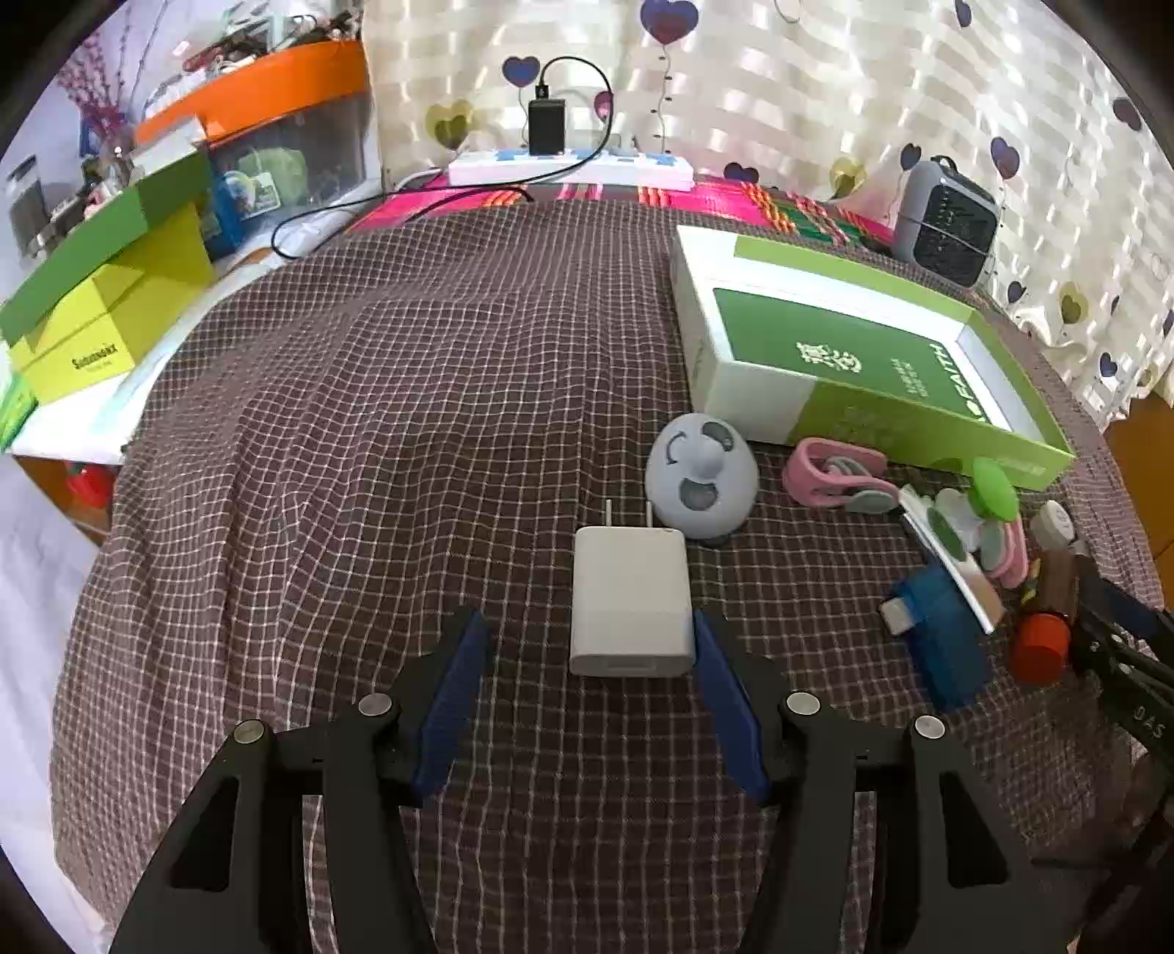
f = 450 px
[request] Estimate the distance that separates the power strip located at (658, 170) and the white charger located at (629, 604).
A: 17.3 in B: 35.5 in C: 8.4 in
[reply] A
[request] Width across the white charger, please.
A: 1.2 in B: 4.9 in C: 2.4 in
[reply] A
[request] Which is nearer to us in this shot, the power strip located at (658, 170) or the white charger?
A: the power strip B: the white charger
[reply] B
